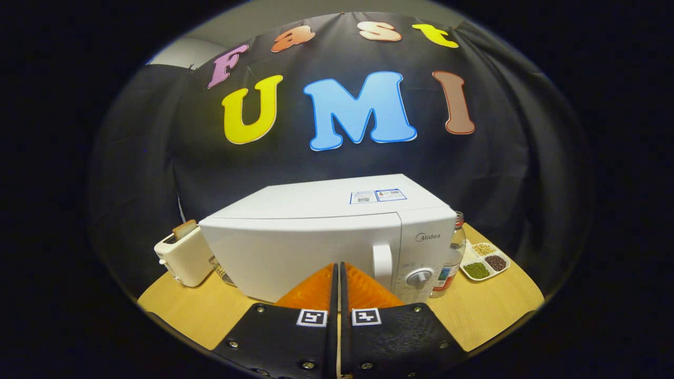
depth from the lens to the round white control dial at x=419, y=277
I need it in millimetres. 187 mm.
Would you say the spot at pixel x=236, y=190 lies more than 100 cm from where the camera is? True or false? False.
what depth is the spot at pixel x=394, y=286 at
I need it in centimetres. 20.4 cm.
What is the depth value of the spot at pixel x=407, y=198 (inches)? 8.9 in.
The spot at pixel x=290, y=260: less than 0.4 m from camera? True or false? True.
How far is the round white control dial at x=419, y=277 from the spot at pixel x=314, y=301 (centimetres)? 16.7 cm.
